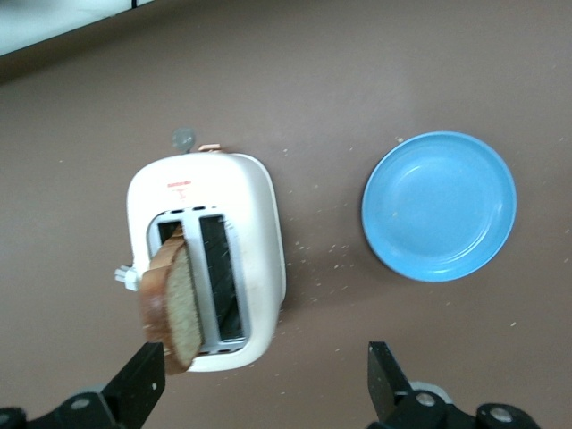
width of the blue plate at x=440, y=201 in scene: 20 cm
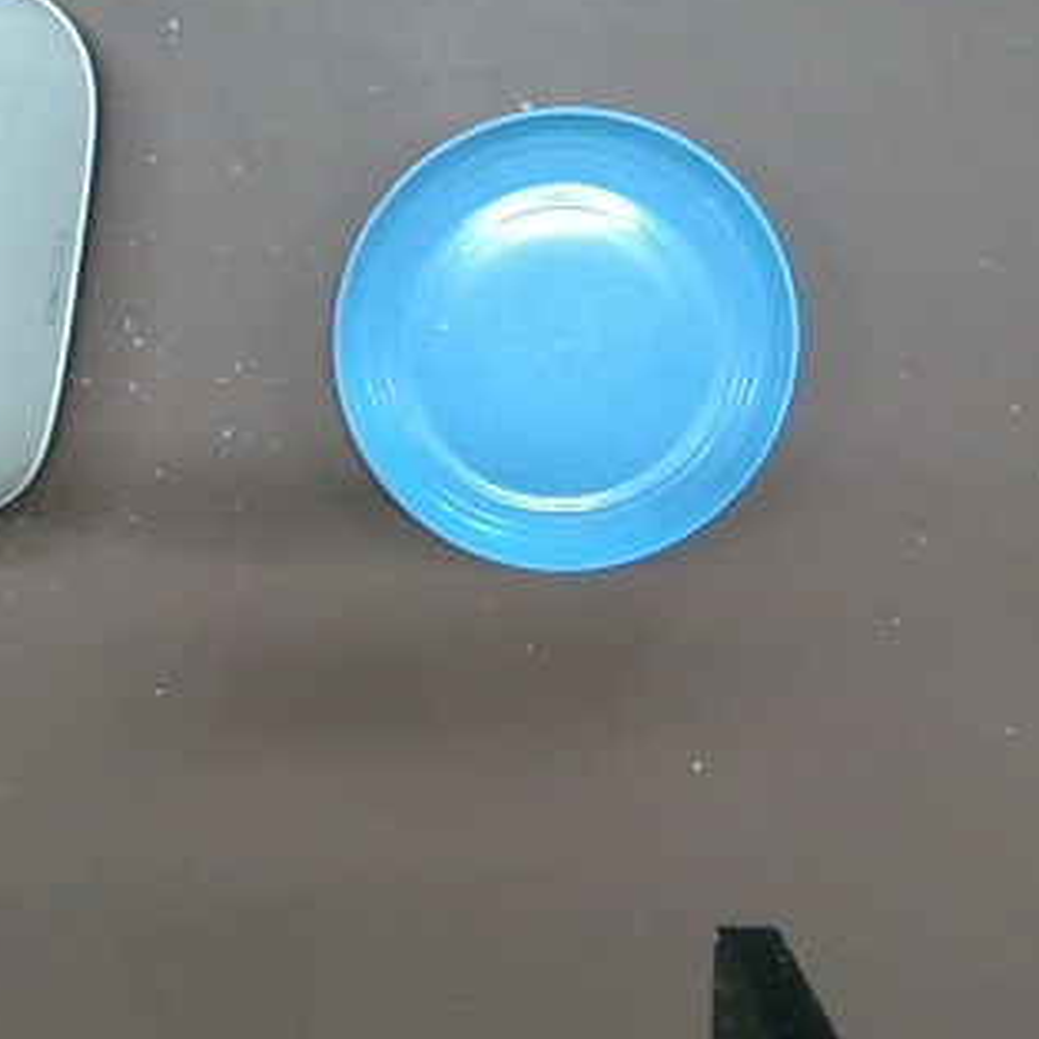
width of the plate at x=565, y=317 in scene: 20 cm
